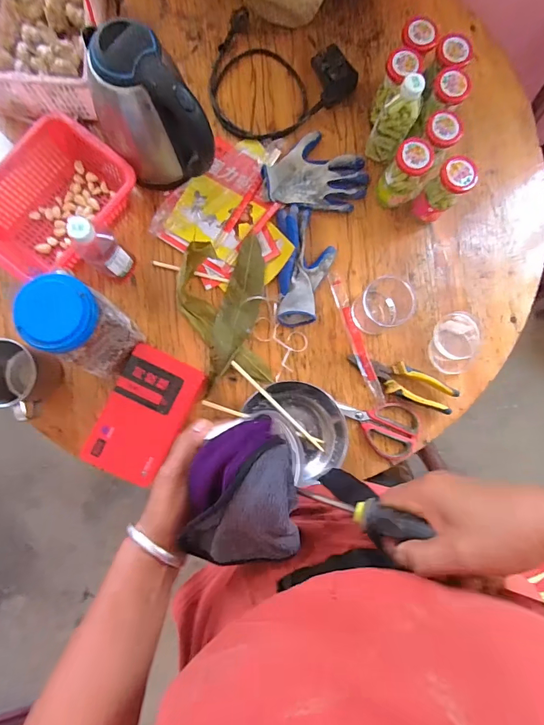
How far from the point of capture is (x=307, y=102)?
722 millimetres

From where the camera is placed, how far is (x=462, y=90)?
0.607m

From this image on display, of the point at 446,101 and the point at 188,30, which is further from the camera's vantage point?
the point at 188,30

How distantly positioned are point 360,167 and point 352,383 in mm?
393

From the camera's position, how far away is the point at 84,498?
1305mm

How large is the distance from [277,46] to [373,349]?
0.601 m

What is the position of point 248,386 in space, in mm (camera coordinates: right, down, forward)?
(-42, 43, 685)

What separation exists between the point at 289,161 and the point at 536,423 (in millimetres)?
1250

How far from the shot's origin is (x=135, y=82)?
50.2 centimetres

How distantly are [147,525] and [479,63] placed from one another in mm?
985

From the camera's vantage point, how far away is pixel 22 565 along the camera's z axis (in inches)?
48.69

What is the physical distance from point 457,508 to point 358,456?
421 mm

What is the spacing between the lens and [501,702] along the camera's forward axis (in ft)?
0.540

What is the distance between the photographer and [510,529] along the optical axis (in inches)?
9.73

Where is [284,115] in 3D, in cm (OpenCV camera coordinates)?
(2.3, -46.8, 72.6)

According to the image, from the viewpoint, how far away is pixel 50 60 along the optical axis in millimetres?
671

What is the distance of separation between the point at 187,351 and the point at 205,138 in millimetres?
340

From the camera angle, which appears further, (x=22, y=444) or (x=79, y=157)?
(x=22, y=444)

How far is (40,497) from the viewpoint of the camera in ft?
4.088

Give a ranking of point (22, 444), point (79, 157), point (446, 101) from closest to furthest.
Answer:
point (446, 101) < point (79, 157) < point (22, 444)

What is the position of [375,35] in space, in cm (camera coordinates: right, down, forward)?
(20.0, -62.9, 73.6)

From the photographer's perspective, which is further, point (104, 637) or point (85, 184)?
point (85, 184)

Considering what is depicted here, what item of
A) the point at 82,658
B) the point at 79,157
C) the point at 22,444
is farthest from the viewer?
the point at 22,444
